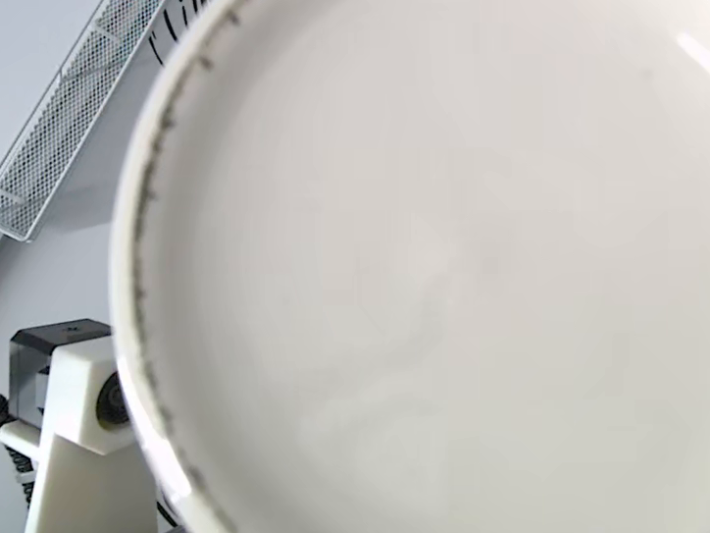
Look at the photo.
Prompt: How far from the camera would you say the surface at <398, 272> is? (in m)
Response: 0.060 meters.

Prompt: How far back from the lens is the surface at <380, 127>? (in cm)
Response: 6.2 centimeters.

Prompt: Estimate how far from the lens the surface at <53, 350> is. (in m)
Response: 0.233 meters.

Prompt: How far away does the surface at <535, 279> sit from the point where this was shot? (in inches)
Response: 2.2 inches.

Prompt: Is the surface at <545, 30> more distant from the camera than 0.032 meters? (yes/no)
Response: Yes.

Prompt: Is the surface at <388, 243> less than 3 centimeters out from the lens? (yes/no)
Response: No.

